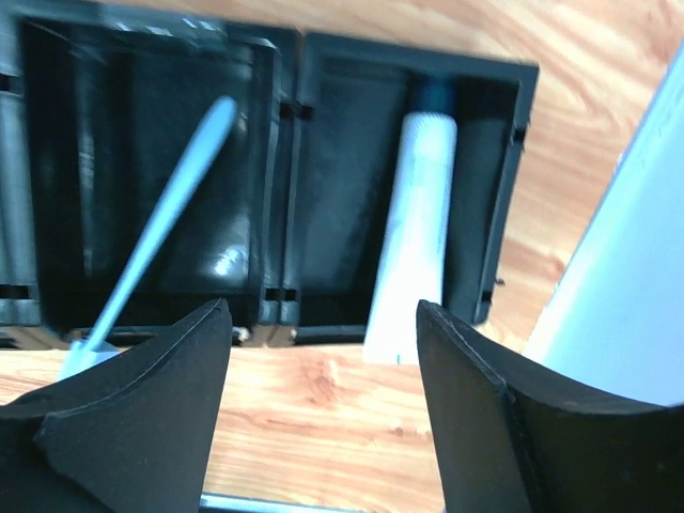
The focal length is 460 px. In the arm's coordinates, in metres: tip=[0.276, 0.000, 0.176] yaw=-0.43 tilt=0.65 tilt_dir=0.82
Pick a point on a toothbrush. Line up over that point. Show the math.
Toothbrush: at (211, 134)
Going straight down, the gripper lands at: (276, 248)
Error right in the picture: about -0.029 m
Error up in the picture: about 0.054 m
Picture right, in the arm's axes = (cos(yaw), sin(yaw)) = (cos(-0.43), sin(-0.43)) = (0.909, -0.417)
Picture up, in the arm's axes = (-sin(yaw), cos(yaw)) = (0.417, 0.909)
Move = error right * picture right + error up * picture up = -0.029 * (0.909, -0.417) + 0.054 * (0.417, 0.909) = (-0.004, 0.061) m
New position = tip + move = (0.276, 0.000) + (-0.004, 0.061) = (0.272, 0.061) m
Distance to move = sqrt((-0.004)^2 + 0.061^2) = 0.061 m
Already lined up (within 0.02 m)? 0.061 >= 0.02, so no
